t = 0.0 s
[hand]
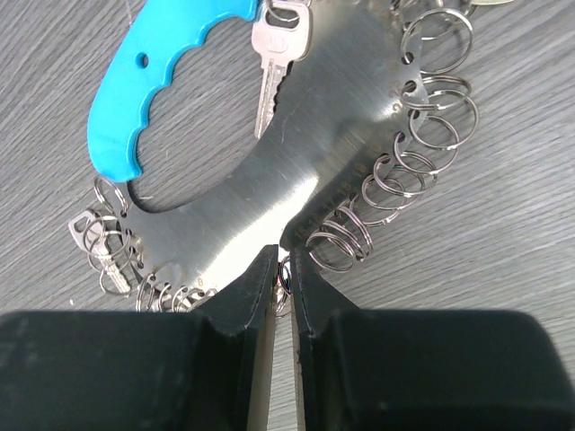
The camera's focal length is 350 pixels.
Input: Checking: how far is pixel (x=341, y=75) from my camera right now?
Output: Close to 0.134 metres.
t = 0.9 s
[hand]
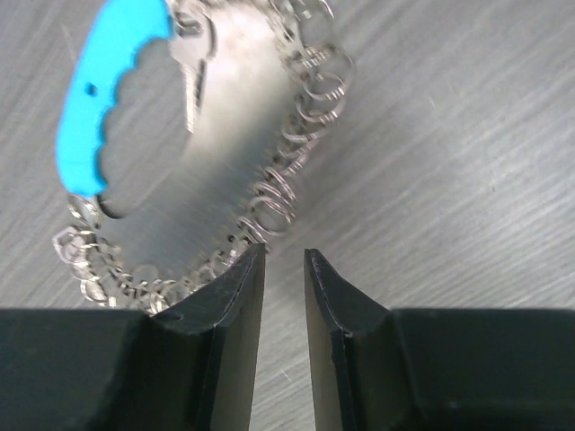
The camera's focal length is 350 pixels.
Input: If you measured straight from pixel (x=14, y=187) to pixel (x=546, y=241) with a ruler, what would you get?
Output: That's roughly 0.288 metres.
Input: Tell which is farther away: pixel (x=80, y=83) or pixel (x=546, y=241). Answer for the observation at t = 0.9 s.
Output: Pixel (x=80, y=83), by depth.
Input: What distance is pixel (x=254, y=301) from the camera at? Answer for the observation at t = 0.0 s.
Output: The camera is 0.089 metres from pixel (x=254, y=301).
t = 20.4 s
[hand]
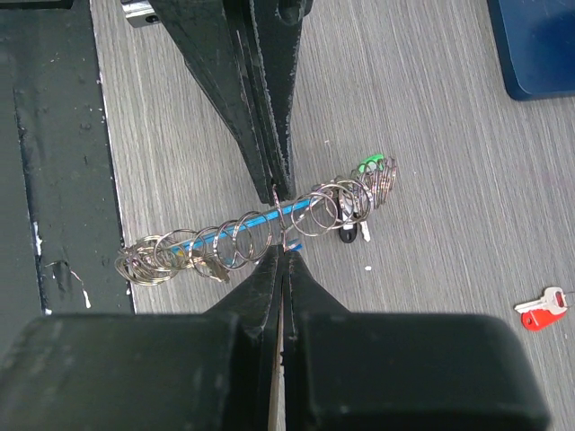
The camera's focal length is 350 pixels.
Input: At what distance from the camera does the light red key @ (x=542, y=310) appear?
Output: 0.317 metres, roughly.
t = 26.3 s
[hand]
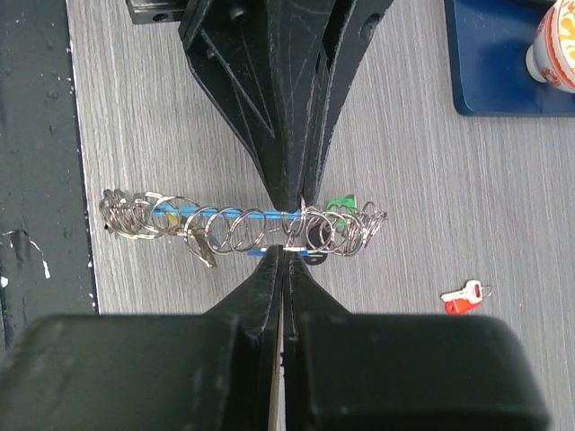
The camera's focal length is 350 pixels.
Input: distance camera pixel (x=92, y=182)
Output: I'd estimate 0.271 metres.
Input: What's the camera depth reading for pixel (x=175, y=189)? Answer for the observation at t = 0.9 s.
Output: Close to 0.185 metres.
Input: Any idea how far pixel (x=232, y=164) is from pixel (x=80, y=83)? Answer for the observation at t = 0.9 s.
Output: approx 0.094 metres
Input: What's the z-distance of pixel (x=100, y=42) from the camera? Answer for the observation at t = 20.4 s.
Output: It's 0.277 metres away.
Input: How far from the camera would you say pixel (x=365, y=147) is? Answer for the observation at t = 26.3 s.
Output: Approximately 0.344 metres.
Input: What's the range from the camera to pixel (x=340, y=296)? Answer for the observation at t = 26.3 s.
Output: Approximately 0.334 metres.
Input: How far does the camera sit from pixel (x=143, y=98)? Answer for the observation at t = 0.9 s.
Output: About 0.179 metres.
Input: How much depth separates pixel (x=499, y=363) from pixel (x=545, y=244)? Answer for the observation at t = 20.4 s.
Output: Pixel (x=545, y=244) sits 0.297 metres further back.
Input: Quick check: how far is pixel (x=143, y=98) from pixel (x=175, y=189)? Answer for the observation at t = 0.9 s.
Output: They're about 0.049 metres apart.
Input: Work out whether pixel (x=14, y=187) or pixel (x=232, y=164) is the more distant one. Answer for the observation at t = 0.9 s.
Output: That's pixel (x=14, y=187).
